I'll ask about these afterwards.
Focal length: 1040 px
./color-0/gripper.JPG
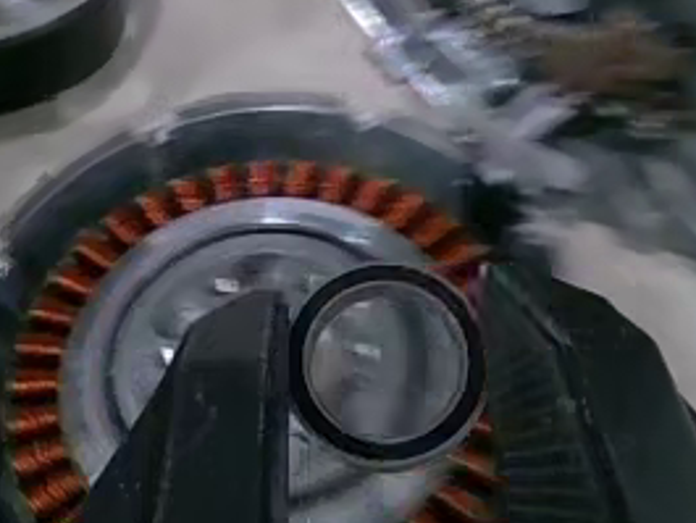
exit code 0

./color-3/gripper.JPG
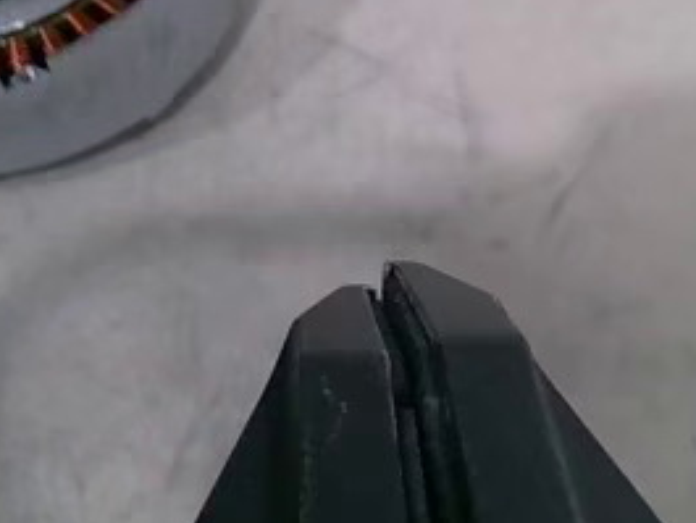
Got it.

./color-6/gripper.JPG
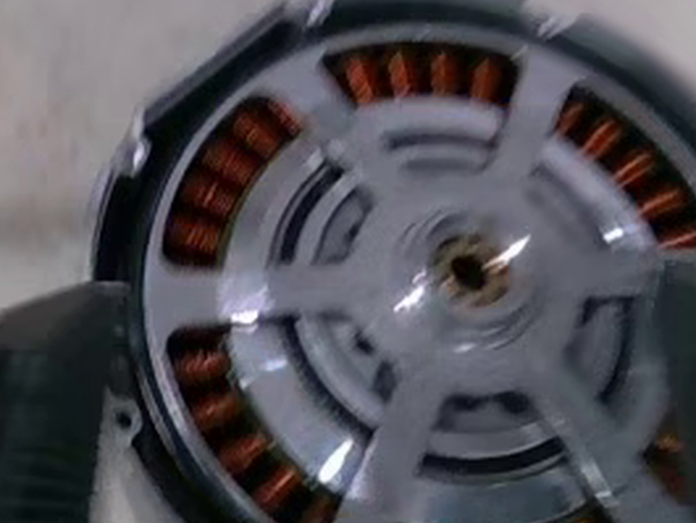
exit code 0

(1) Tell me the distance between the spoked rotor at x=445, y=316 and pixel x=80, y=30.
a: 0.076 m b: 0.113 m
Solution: a
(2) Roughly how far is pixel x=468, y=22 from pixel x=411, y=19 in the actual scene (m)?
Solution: 0.009 m
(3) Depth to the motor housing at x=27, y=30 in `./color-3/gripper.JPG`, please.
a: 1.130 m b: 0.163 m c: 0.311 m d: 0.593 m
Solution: b
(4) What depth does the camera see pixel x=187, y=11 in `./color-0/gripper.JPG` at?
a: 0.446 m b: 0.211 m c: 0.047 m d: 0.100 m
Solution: b
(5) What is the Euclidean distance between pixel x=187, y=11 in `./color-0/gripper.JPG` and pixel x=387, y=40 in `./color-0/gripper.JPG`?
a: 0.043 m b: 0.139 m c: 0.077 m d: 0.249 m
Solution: c
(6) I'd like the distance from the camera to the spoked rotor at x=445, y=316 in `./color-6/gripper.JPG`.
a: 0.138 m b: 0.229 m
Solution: a
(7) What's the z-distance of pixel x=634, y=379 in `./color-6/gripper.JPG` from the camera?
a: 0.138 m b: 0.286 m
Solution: a
